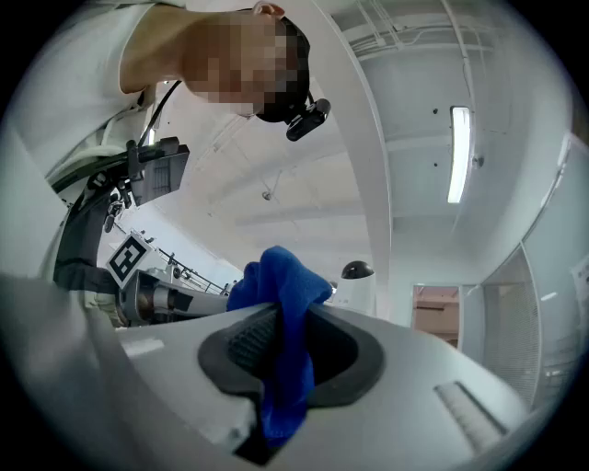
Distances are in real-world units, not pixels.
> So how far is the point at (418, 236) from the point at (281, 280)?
3.49 meters
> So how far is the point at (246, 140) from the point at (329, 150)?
1.62 meters
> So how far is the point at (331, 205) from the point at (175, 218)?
5.44 meters
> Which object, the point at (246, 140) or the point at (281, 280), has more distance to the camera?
the point at (246, 140)
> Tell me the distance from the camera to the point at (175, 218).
4.24 meters
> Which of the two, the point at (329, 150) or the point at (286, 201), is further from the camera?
the point at (286, 201)
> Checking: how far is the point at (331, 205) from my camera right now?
2.98 meters
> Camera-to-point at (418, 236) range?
2.39 meters
